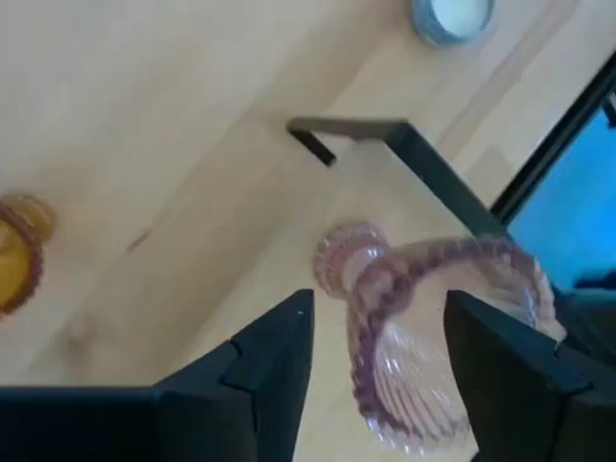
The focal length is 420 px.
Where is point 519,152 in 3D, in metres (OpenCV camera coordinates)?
(0.208, -0.078, 0.393)

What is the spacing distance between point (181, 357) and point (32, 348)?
101mm

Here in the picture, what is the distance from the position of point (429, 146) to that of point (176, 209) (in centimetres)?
21.0

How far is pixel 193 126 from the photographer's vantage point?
0.304 meters

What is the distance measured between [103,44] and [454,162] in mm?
290

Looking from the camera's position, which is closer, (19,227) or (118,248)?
(19,227)

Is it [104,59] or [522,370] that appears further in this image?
[104,59]

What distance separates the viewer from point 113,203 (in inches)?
11.86

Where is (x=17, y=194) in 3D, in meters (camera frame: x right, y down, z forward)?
(-0.188, -0.024, 0.283)

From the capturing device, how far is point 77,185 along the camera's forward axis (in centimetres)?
29.2

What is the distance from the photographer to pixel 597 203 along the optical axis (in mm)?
1571

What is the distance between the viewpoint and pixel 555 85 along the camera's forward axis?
38.8 centimetres

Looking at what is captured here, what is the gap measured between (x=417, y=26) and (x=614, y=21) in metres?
0.235

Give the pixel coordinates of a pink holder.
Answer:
(435, 322)

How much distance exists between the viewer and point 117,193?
11.82 inches

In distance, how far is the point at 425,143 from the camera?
16.1cm

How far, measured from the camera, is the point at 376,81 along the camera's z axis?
1.099ft
